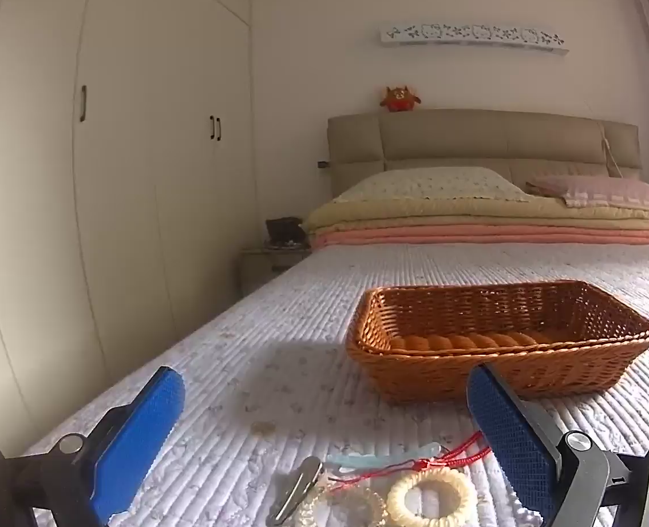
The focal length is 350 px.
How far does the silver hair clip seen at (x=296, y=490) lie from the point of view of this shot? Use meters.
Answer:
about 0.186m
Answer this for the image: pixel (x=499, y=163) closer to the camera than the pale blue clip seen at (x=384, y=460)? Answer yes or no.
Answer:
no
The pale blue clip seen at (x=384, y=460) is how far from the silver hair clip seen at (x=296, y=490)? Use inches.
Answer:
about 2.5in
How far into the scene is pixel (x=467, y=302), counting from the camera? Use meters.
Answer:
about 0.390m
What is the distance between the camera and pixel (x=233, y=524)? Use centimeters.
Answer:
about 16.0cm
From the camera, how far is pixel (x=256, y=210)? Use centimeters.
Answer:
about 213.5cm
